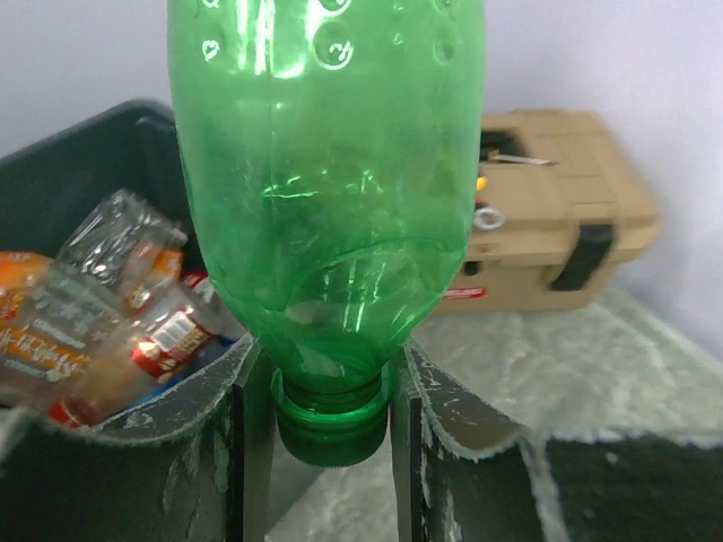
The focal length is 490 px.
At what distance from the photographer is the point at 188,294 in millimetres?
395

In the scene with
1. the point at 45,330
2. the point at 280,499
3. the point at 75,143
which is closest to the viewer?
the point at 45,330

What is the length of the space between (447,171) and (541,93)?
755 mm

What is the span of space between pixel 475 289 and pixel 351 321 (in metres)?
0.578

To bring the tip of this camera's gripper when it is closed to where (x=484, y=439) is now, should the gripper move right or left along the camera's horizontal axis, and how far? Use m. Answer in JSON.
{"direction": "right", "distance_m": 0.024}

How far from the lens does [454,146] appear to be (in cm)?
9.0

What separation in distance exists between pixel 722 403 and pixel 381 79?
77.3cm

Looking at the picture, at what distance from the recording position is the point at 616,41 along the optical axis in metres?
0.628

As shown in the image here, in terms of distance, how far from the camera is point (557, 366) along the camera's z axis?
67.2 centimetres

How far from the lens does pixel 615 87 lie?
2.159 feet

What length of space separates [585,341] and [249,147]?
717 millimetres

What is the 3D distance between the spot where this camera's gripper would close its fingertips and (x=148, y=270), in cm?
37.9

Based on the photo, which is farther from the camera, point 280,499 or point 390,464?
point 390,464

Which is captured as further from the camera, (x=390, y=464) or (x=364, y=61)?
(x=390, y=464)

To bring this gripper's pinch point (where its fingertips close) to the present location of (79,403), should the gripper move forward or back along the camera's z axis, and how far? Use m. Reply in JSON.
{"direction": "forward", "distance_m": 0.253}

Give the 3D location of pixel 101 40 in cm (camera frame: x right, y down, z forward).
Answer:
(-25.2, -22.3, 46.6)

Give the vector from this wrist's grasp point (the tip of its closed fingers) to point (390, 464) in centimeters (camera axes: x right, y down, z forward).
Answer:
(4.2, 21.4, 43.2)

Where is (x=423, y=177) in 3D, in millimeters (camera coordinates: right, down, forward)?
(11, -17, 87)

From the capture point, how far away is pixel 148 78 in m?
0.516

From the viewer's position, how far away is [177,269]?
499 millimetres

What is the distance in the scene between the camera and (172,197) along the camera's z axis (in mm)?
493

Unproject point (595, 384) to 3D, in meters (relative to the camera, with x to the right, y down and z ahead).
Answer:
(0.317, 0.153, 0.656)

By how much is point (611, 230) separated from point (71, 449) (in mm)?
605

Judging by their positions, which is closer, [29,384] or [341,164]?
[341,164]

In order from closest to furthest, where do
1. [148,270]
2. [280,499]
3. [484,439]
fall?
1. [484,439]
2. [148,270]
3. [280,499]

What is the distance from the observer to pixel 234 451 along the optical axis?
88 mm

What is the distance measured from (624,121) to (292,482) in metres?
0.636
